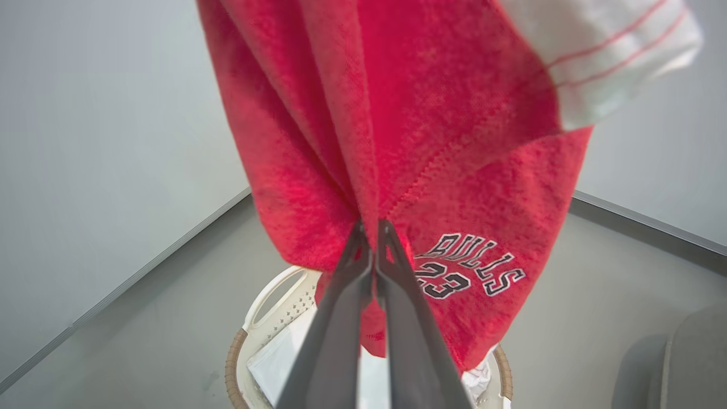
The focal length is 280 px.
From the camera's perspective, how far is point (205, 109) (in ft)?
1.577

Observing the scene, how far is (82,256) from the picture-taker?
1.365 ft

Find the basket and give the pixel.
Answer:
(267, 306)

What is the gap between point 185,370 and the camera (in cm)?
44.9

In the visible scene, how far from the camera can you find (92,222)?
0.409 meters

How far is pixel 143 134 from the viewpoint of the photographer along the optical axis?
41.9cm

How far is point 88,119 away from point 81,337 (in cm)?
42.5

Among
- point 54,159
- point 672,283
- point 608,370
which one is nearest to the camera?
point 54,159

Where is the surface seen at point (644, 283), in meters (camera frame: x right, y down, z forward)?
(0.526, 0.151, 0.497)

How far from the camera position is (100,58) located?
341 mm

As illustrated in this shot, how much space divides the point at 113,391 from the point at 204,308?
17.8cm

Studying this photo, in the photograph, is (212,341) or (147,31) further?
(212,341)

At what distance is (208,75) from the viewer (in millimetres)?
460

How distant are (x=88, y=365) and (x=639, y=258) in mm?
1051

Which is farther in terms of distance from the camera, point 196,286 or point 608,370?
point 196,286

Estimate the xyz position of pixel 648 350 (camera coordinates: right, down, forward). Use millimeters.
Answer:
(462, 239, 424)

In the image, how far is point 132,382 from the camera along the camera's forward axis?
0.439 metres

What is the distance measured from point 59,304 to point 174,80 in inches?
15.66
